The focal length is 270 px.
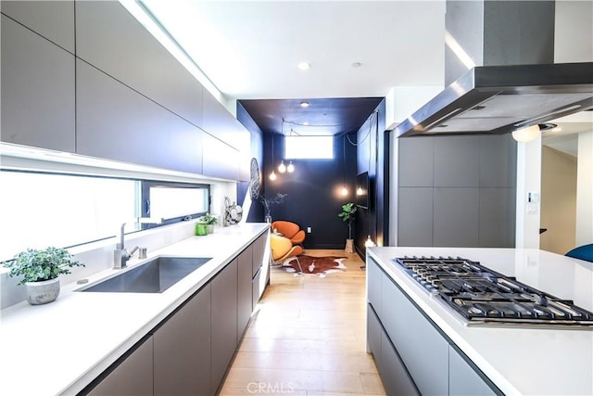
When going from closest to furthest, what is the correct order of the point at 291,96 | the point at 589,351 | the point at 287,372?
the point at 589,351, the point at 287,372, the point at 291,96

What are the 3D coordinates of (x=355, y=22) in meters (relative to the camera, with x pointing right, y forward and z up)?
(0.47, 2.11, 1.39)

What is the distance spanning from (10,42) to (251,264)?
2295 mm

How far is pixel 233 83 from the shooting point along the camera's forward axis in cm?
333

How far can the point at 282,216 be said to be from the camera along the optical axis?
22.7 feet

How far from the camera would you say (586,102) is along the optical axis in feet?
3.86

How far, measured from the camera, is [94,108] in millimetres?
1132

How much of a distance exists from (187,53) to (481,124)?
2.58 meters

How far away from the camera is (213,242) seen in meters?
2.51

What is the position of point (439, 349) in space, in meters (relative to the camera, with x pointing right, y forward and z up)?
(0.54, 1.01, -0.57)

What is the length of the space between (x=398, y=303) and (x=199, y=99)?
2.14 m

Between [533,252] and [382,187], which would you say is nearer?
[533,252]

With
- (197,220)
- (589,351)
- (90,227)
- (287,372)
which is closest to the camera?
(589,351)

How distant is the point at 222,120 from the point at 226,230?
1.37 metres

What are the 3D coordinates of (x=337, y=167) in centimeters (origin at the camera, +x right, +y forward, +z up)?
(106, 682, 79)

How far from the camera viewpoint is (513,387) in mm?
629

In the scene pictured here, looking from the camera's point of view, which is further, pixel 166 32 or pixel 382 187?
pixel 382 187

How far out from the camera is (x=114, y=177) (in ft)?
6.04

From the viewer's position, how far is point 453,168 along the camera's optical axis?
12.5 feet

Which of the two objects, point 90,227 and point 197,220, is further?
point 197,220

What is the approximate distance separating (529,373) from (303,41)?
100 inches

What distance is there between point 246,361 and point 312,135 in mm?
5545

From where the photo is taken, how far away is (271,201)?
22.5 ft
